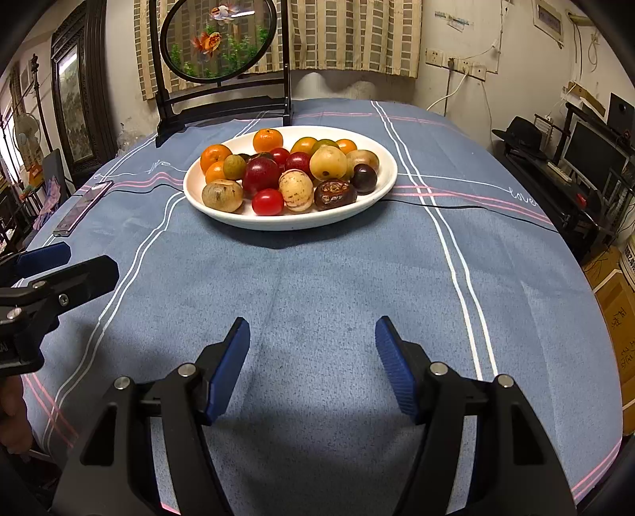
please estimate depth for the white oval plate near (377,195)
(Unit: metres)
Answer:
About 0.209 m.
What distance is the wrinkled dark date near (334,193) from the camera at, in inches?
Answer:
8.7 in or so.
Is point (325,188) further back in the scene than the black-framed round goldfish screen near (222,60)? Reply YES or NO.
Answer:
NO.
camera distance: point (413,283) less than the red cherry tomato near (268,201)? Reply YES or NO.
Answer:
YES.
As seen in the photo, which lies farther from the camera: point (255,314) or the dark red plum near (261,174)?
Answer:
The dark red plum near (261,174) lies farther out.
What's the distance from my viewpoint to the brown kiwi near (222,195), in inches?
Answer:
Maybe 8.2 in.
